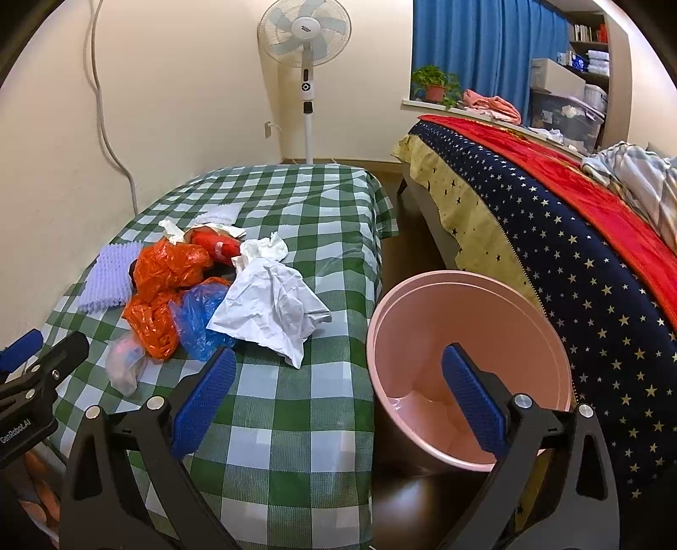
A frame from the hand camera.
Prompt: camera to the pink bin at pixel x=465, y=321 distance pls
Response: approximately 338 millimeters

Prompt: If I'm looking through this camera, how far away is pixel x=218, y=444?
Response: approximately 146 millimeters

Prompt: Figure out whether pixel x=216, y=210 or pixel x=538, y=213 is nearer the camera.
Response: pixel x=538, y=213

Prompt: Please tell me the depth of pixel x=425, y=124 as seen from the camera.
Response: approximately 839 millimeters

